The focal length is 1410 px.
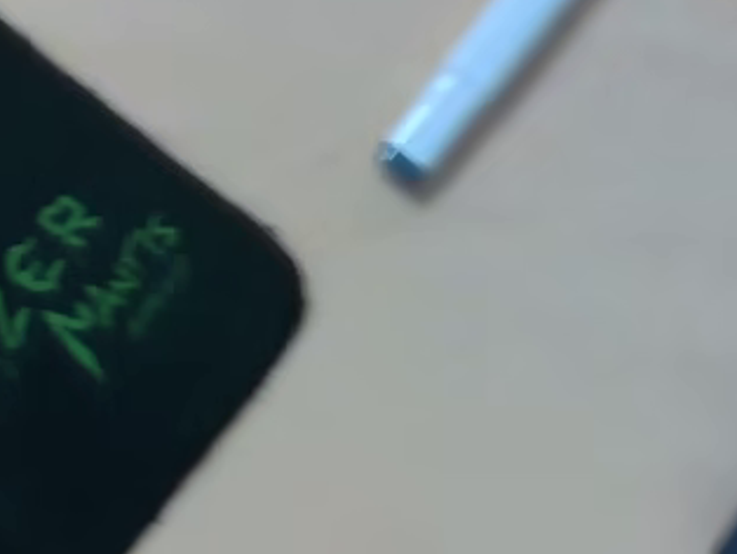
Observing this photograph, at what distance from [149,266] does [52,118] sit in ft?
0.141

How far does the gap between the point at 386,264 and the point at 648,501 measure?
86mm

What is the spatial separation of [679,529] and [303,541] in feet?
0.299

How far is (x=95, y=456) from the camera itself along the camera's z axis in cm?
34.1

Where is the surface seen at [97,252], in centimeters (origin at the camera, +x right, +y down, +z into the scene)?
(-6.6, -0.6, 34.4)

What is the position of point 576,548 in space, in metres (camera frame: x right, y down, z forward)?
(0.051, 0.066, 0.345)

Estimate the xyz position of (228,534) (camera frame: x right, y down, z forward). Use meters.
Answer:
(-0.034, 0.063, 0.343)

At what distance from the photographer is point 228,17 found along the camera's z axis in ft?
1.150

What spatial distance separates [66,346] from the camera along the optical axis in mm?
343

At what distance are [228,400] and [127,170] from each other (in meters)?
0.062

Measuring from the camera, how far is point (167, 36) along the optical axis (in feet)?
1.147

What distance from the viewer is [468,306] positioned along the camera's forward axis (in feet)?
1.141

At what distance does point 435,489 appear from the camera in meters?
0.345

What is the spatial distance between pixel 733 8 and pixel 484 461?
0.124 m

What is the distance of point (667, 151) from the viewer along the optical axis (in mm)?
351

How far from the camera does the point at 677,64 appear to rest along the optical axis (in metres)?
0.352

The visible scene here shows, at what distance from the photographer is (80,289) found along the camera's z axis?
34.4 centimetres

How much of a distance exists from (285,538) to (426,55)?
0.404ft
